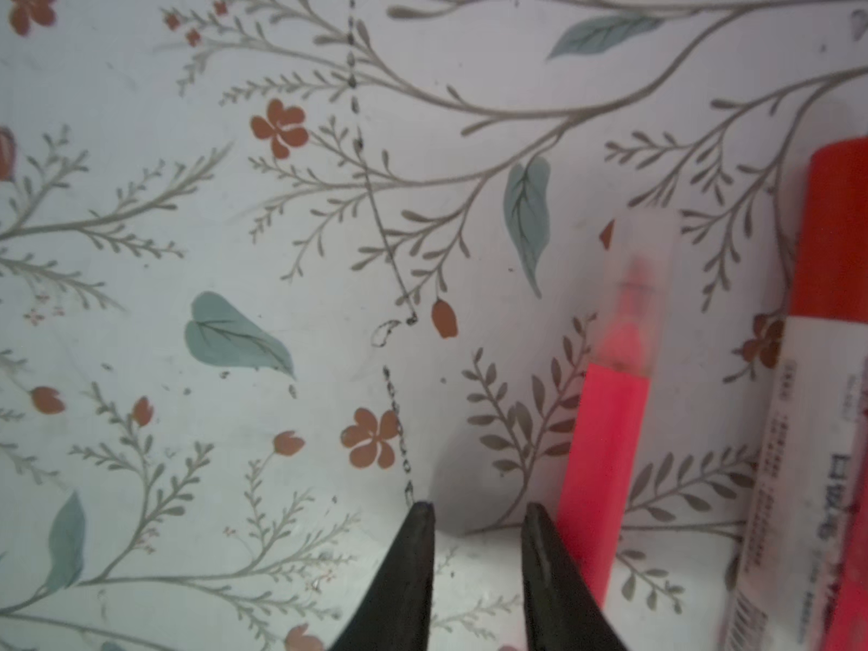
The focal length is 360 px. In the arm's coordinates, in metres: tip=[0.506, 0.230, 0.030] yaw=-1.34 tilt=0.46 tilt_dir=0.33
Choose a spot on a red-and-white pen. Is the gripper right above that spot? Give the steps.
Red-and-white pen: pixel (824, 395)
Where the gripper would land: (476, 512)
Offset right in the image ≈ 0.078 m
Offset up in the image ≈ 0.034 m
Image right, in the arm's axes = (cos(yaw), sin(yaw)) = (cos(-1.34), sin(-1.34)) = (0.229, -0.973)
Image up, in the arm's axes = (-sin(yaw), cos(yaw)) = (0.973, 0.229)
Move = offset right · image right + offset up · image up = 0.078 · (0.229, -0.973) + 0.034 · (0.973, 0.229) = (0.051, -0.068) m
Target = tip + move = (0.506, 0.230) + (0.051, -0.068) = (0.557, 0.162) m
Distance to move = √(0.051² + (-0.068)²) = 0.085 m
Lined up (within 0.02 m)? 0.085 ≥ 0.02, so no
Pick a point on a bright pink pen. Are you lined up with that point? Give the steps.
Bright pink pen: pixel (603, 451)
Where the gripper would land: (476, 512)
Offset right in the image ≈ 0.030 m
Offset up in the image ≈ 0.023 m
Image right, in the arm's axes = (cos(yaw), sin(yaw)) = (cos(-1.34), sin(-1.34)) = (0.229, -0.973)
Image up, in the arm's axes = (-sin(yaw), cos(yaw)) = (0.973, 0.229)
Move = offset right · image right + offset up · image up = 0.030 · (0.229, -0.973) + 0.023 · (0.973, 0.229) = (0.029, -0.024) m
Target = tip + move = (0.506, 0.230) + (0.029, -0.024) = (0.535, 0.206) m
Distance to move = √(0.029² + (-0.024)²) = 0.038 m
Lined up (within 0.02 m)? 0.038 ≥ 0.02, so no
